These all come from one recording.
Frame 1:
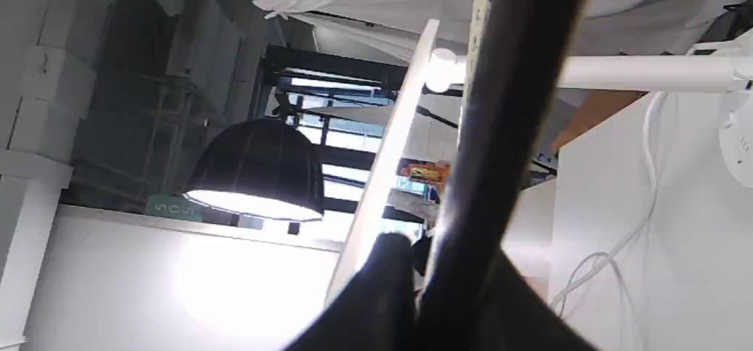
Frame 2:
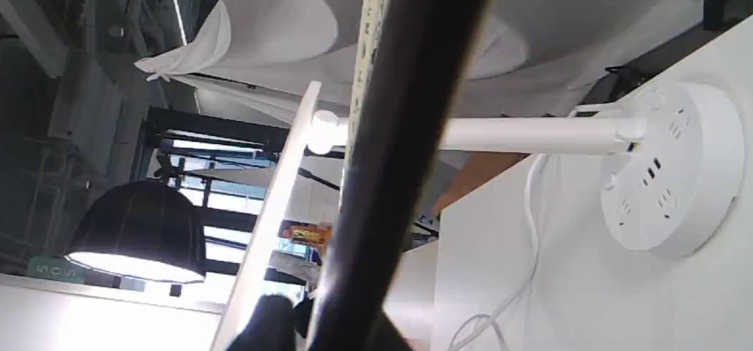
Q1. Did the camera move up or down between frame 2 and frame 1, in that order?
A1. down

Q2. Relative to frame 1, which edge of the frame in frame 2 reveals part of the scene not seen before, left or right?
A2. right

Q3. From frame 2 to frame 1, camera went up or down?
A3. down

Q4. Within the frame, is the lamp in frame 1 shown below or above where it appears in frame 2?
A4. above

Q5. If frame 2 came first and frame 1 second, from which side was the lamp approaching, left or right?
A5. left

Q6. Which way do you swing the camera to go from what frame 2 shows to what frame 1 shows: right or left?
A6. left

